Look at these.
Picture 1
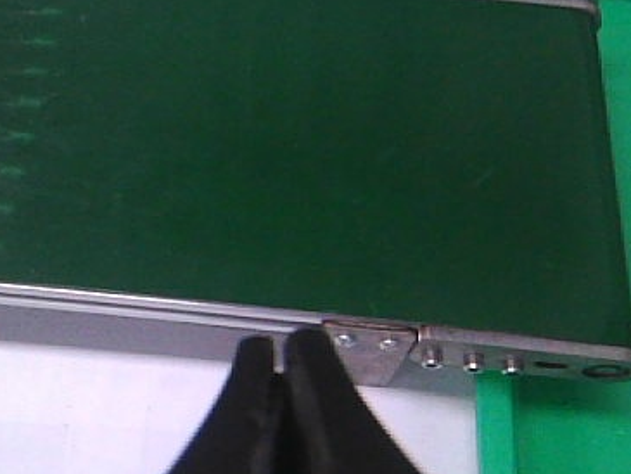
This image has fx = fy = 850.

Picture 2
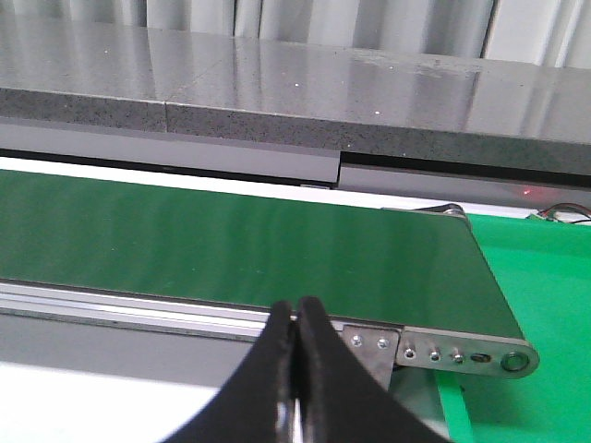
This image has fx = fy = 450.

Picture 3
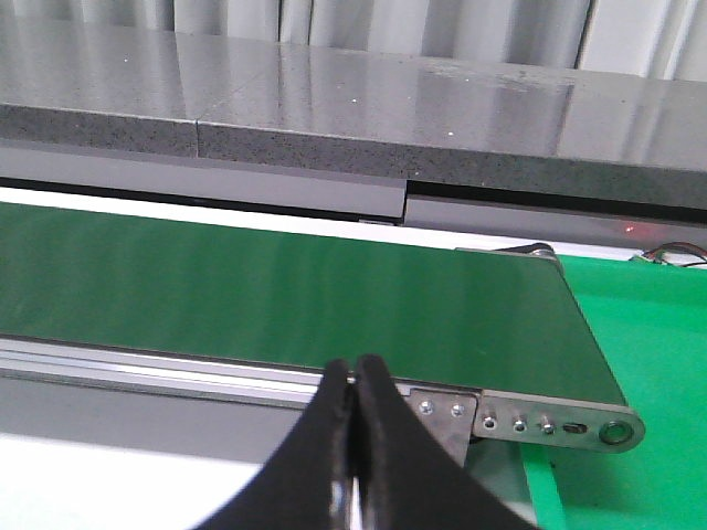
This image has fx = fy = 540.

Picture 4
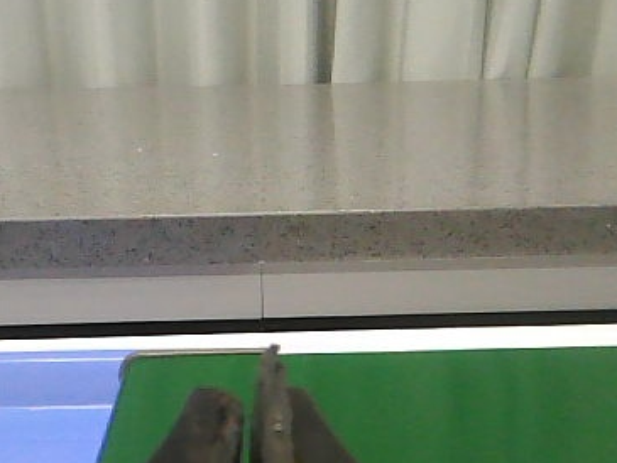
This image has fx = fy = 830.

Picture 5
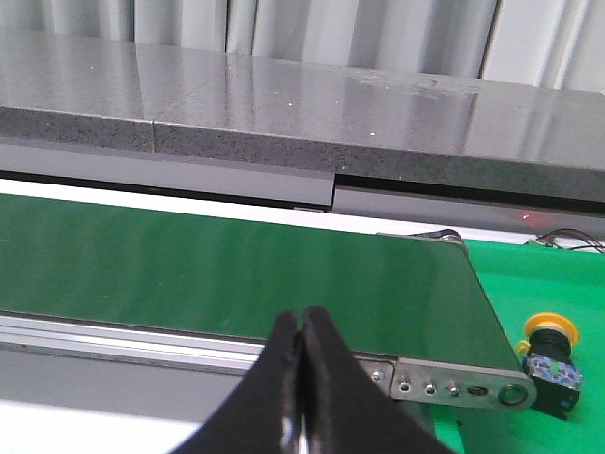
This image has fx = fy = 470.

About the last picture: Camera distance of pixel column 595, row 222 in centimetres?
It's roughly 59.4cm from the lens.
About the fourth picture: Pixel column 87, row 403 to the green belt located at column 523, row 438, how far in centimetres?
They're about 27.7cm apart.
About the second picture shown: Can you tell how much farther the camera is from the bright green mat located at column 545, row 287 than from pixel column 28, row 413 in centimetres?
By about 15.2cm.
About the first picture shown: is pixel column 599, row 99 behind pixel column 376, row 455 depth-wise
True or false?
True.
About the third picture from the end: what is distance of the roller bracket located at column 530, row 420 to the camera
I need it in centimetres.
27.0cm from the camera.
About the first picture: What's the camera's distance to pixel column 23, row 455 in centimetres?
Roughly 33.5cm.
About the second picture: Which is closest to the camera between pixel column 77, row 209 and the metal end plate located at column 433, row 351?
Closer: the metal end plate located at column 433, row 351
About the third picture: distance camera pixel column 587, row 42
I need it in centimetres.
Depth: 106.0cm.
